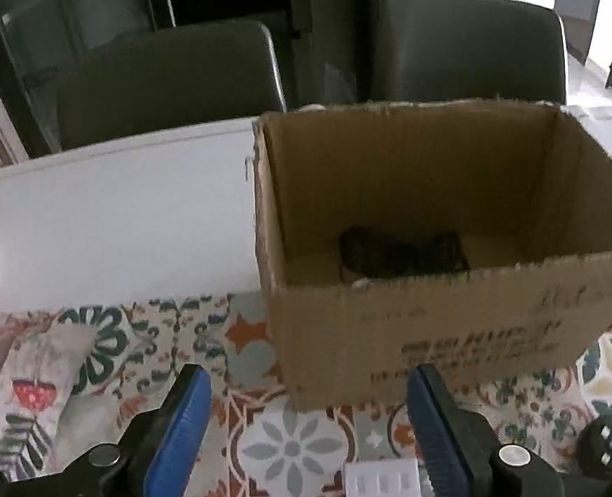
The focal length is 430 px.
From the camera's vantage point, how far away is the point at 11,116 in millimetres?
1399

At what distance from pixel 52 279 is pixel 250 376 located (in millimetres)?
252

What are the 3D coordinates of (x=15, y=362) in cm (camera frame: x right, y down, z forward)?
(-22.3, 8.5, 26.7)

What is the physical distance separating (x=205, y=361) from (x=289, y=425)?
0.290 ft

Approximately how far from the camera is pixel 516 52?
2.204 ft

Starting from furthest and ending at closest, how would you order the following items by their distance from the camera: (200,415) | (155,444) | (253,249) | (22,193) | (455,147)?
1. (22,193)
2. (253,249)
3. (455,147)
4. (200,415)
5. (155,444)

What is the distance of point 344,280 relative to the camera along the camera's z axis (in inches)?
14.02

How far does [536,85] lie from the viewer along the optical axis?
692mm

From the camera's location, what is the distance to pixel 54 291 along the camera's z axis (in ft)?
1.283

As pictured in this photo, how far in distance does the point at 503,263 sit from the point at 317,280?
16.9 centimetres

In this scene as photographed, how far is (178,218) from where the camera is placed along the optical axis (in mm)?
449

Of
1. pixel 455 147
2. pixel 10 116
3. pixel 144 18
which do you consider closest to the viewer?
pixel 455 147

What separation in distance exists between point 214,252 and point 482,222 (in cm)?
25.3

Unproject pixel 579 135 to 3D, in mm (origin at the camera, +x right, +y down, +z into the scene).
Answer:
(200, -85, 264)

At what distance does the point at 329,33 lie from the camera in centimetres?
145.5

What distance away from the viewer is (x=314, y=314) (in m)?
0.194

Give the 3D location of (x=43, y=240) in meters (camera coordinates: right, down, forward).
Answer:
(-0.314, -0.013, 0.447)

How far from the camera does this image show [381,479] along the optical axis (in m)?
0.244

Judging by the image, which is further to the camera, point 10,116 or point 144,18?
point 10,116

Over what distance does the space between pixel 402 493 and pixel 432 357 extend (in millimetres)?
92

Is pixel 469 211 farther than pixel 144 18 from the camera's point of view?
No

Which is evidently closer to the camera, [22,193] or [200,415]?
[200,415]

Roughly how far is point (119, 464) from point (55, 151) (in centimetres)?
189.5
